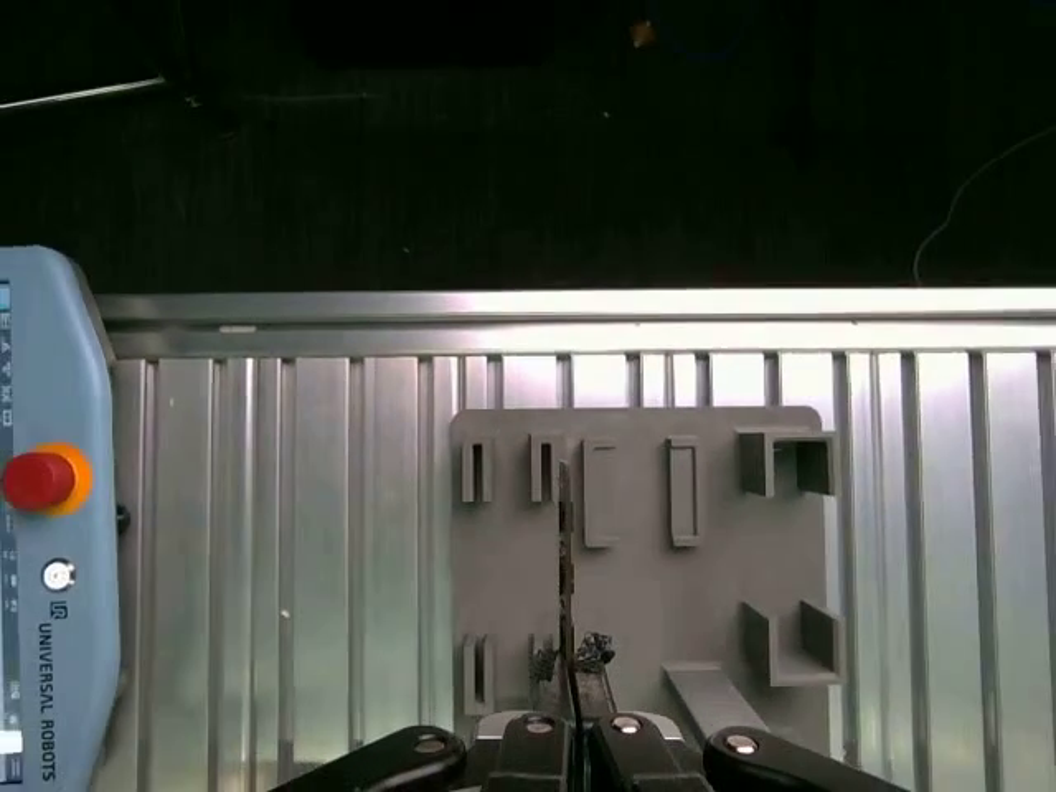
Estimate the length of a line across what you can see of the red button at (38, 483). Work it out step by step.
Physical span: about 2.8 cm
Edges: (38, 452), (38, 510)
Apparent span = 510 - 452 = 58 px
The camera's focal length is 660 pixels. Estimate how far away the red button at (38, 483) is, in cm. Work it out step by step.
Distance = focal length * physical span / apparent span = 660 * 2.8 / 58 = 31.9 cm
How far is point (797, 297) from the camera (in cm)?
37.3
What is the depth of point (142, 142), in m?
1.164
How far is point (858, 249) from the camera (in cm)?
115.6
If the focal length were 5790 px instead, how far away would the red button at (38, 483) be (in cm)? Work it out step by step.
Distance = focal length * physical span / apparent span = 5790 * 2.8 / 58 = 279.5 cm
